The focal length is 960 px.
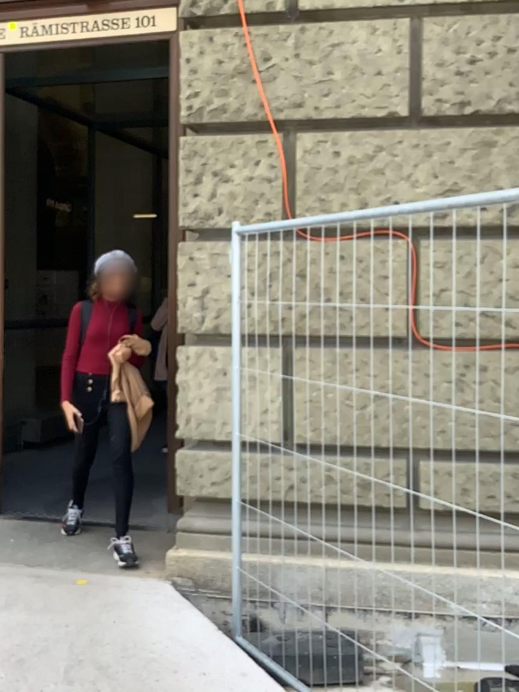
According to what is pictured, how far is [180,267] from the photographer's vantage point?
4.63 meters

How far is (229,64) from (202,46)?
0.16 metres

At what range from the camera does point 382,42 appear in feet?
14.5

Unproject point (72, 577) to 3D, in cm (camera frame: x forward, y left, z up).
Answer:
(460, 89, -110)

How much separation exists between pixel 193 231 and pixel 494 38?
1.64 meters

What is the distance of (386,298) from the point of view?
4453 mm

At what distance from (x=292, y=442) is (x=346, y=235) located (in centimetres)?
100

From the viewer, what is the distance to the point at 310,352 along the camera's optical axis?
178 inches

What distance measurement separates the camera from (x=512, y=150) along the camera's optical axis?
14.4 feet

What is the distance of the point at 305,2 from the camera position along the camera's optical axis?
14.7 feet

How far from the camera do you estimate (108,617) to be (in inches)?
162

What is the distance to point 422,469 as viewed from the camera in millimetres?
4495

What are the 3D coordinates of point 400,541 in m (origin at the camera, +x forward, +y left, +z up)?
(4.51, -0.64, -0.89)

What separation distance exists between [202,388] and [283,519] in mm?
721

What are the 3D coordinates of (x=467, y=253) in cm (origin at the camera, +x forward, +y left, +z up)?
(434, -93, 41)

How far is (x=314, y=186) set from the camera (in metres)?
4.50

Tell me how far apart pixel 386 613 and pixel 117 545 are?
141 centimetres
